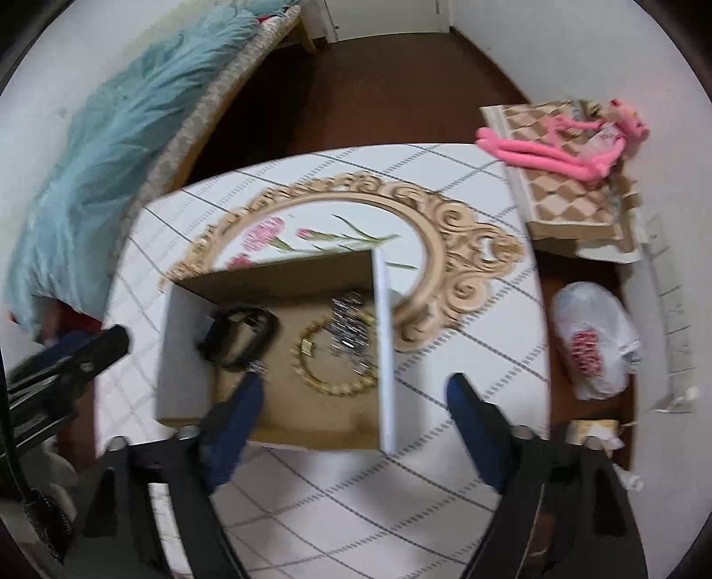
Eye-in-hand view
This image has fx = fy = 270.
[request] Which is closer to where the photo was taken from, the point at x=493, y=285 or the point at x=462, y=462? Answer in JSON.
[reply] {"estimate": "point at x=462, y=462"}
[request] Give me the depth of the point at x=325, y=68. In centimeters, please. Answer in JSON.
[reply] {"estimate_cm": 119.1}
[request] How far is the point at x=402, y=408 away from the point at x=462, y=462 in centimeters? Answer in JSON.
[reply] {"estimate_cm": 6.6}
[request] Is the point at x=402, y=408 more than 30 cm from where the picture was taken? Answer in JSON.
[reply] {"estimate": false}
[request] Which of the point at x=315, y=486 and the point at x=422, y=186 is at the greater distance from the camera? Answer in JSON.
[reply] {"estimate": "point at x=422, y=186"}
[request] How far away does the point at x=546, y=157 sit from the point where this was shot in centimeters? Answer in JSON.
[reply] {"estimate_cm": 46.7}
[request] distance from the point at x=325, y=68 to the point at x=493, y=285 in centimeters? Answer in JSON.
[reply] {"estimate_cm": 172.5}
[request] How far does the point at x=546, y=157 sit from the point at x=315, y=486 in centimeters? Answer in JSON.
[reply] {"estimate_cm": 75.3}
